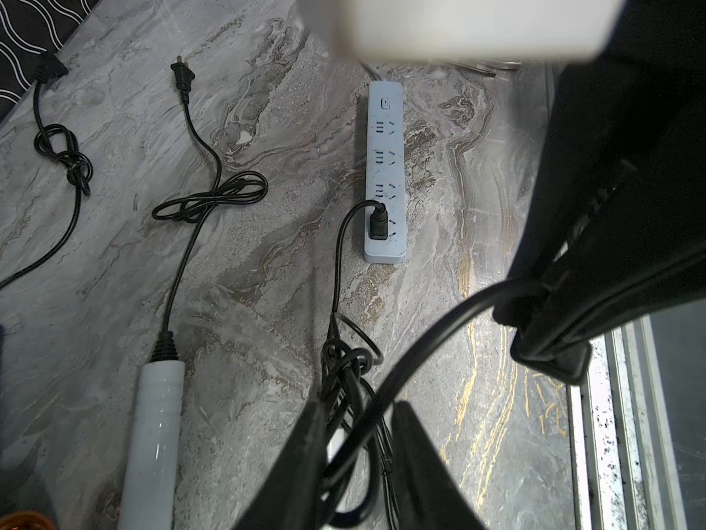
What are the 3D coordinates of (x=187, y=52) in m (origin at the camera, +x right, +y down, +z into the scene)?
(-0.241, -0.291, 0.427)

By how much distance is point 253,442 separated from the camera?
0.27 meters

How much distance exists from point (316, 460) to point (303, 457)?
10 millimetres

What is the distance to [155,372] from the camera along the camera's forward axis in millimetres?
263

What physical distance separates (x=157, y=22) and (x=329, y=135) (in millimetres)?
340

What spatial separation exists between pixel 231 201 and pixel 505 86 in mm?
399

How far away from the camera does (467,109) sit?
393mm

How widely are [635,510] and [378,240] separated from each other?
31.1cm

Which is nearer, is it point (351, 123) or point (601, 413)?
point (601, 413)

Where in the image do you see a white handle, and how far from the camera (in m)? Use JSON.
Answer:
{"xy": [154, 436], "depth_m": 0.246}

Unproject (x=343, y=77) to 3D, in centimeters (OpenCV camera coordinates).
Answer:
(-1.3, -25.1, 41.1)

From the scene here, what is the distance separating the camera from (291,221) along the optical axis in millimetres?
341

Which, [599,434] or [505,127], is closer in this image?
[599,434]

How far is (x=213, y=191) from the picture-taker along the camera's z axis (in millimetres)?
335

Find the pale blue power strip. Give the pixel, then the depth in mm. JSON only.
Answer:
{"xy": [384, 174], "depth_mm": 329}

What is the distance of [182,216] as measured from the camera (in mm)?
329

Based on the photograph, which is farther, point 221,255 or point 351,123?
point 351,123

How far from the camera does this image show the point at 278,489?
0.07 metres

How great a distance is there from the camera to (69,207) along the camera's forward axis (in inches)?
13.64
